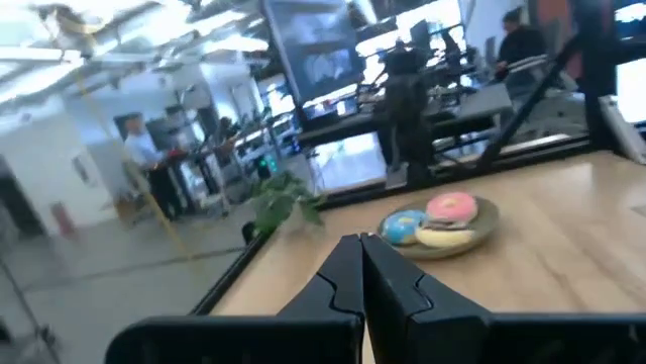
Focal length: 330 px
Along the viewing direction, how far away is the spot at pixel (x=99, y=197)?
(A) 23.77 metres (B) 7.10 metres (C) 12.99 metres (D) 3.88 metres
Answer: D
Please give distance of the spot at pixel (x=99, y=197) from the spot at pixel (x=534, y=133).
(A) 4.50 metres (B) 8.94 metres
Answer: A
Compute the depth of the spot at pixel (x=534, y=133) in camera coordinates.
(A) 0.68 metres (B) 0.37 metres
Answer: A
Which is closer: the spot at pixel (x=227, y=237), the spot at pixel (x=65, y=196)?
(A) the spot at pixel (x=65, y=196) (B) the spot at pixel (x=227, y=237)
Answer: B
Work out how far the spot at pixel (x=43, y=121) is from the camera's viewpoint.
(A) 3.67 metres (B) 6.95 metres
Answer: A
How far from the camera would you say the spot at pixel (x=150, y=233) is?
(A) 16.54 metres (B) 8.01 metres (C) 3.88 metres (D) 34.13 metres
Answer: C
